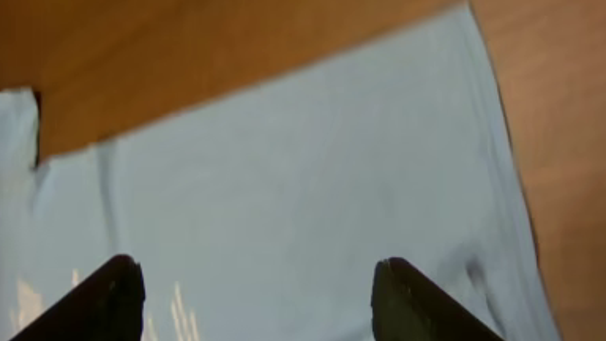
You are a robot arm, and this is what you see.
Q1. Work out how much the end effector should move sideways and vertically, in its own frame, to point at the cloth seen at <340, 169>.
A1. right 5.6 cm, then down 11.9 cm

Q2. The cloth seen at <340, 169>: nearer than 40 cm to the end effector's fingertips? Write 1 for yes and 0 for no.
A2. 1

